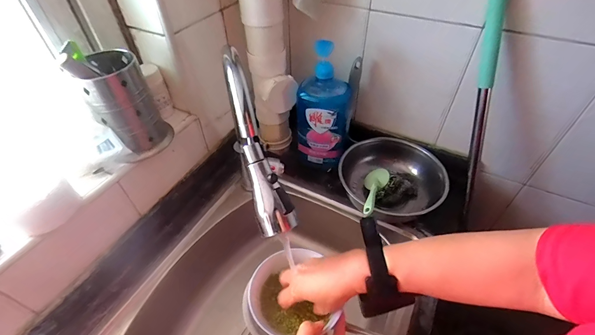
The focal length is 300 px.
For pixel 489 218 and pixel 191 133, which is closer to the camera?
pixel 191 133

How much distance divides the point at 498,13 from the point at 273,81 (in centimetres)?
40.5

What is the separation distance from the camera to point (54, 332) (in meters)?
0.480

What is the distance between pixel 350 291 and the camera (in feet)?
1.219

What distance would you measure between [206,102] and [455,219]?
0.637m

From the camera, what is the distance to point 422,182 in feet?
2.196

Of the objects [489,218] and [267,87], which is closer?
[267,87]

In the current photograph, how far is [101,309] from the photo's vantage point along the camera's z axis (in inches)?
20.94

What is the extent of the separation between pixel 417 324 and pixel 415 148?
370mm

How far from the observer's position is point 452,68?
614 millimetres

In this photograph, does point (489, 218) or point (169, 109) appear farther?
point (489, 218)

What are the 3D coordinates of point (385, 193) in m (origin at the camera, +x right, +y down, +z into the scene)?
(0.190, 0.057, 0.655)

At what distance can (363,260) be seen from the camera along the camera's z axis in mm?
371

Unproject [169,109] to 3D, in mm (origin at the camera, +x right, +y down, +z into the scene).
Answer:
(-254, -115, 600)

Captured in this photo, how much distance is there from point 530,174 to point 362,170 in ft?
1.202

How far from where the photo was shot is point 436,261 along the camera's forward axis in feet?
1.134

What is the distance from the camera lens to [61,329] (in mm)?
486

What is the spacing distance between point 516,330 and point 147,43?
765mm

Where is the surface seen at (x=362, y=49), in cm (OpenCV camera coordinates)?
(13.6, -24.7, 63.4)

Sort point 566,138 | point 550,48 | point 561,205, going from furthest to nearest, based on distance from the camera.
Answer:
point 561,205, point 566,138, point 550,48

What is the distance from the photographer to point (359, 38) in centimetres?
62.2

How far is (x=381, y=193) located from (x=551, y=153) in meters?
0.359

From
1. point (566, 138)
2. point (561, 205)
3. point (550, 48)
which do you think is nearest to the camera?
point (550, 48)
